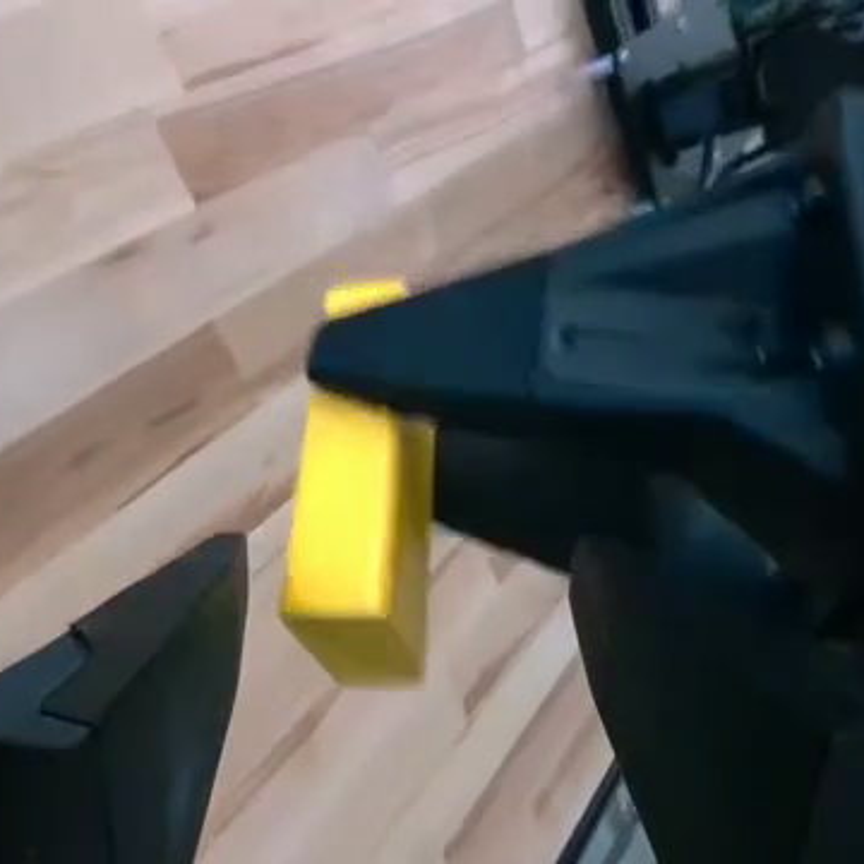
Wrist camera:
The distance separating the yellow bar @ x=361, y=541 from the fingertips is 10mm.
